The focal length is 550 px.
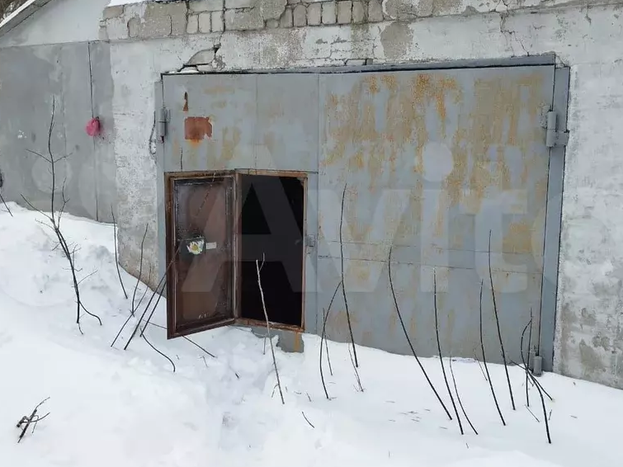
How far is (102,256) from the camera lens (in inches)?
214

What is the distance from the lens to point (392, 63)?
3974mm

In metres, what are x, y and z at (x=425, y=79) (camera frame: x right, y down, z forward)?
(0.80, -1.08, 3.86)

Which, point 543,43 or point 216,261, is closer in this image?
point 543,43

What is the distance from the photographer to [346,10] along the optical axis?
13.3 feet

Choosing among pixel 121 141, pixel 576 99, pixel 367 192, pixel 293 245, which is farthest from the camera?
pixel 293 245

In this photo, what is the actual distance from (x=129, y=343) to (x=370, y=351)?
184 cm

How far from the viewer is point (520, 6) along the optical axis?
11.6 feet

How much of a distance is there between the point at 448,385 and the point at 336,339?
1022mm

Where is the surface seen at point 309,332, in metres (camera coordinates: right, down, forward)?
(-0.02, 0.80, 4.50)

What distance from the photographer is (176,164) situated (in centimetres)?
475

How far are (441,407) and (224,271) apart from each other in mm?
2140

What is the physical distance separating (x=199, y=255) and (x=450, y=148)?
220 cm

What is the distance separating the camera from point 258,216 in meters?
6.33

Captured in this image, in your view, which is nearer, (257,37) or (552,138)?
(552,138)

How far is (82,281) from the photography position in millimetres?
4964

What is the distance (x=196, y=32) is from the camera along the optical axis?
4.60m

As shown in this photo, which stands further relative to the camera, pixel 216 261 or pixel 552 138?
pixel 216 261

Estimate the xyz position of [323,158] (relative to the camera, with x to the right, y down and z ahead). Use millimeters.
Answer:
(95, -572, 4229)

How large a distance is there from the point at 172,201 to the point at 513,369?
111 inches

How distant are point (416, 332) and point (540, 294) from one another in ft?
3.01

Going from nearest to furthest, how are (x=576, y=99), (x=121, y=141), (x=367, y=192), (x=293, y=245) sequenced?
(x=576, y=99) < (x=367, y=192) < (x=121, y=141) < (x=293, y=245)

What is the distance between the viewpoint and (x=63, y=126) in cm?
700
